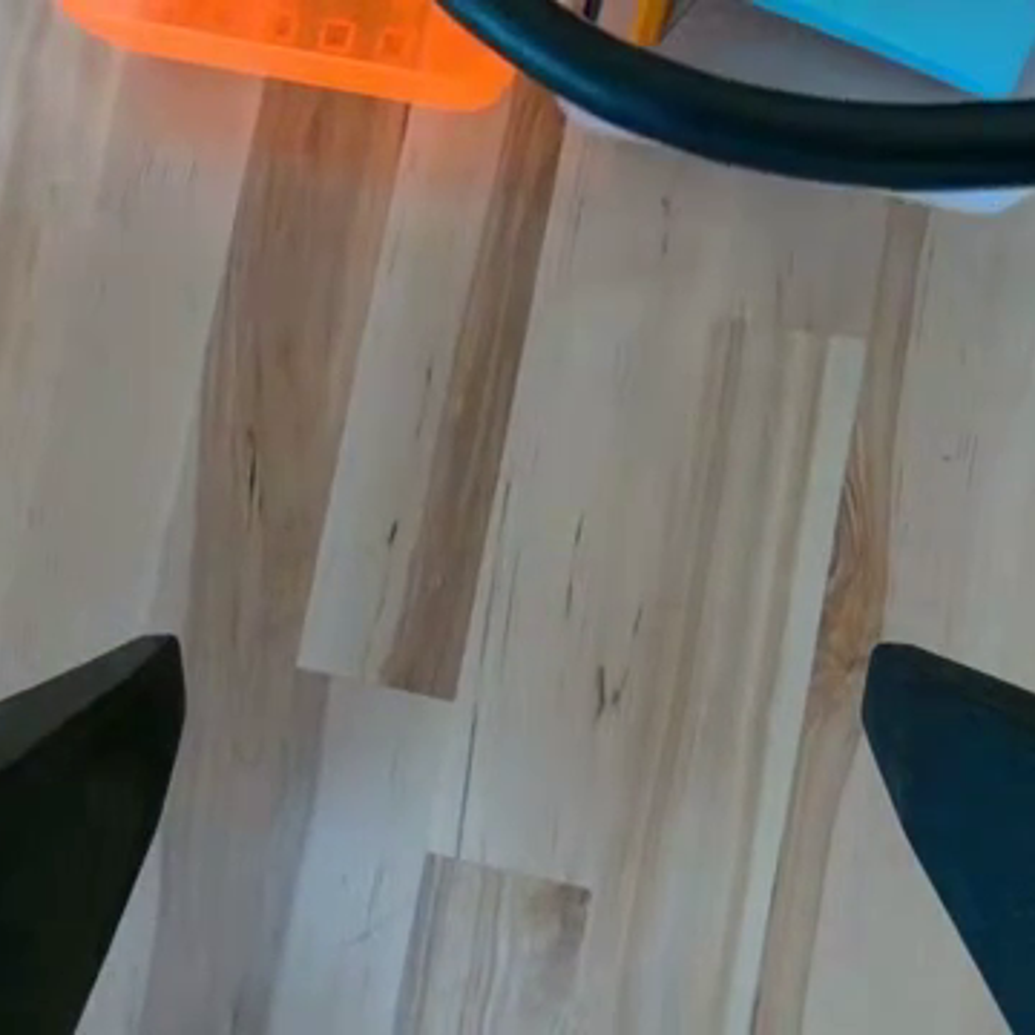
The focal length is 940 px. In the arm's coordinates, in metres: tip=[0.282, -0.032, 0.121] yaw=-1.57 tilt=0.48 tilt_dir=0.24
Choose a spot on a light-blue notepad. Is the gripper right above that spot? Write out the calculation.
Light-blue notepad: pixel (961, 41)
Where the gripper would land: (565, 658)
Offset right in the picture ≈ 0.101 m
Offset up in the picture ≈ 0.154 m
Picture right, in the arm's axes = (cos(yaw), sin(yaw)) = (cos(-1.57), sin(-1.57)) = (0.001, -1.000)
Picture up, in the arm's axes = (-sin(yaw), cos(yaw)) = (1.000, 0.001)
Move = offset right × picture right + offset up × picture up = 0.101 × (0.001, -1.000) + 0.154 × (1.000, 0.001) = (0.154, -0.101) m
Goal = tip + move = (0.282, -0.032) + (0.154, -0.101) = (0.436, -0.133) m
Distance to move = √(0.154² + (-0.101)²) = 0.184 m
Lined up (within 0.02 m)? 0.184 ≥ 0.02, so no
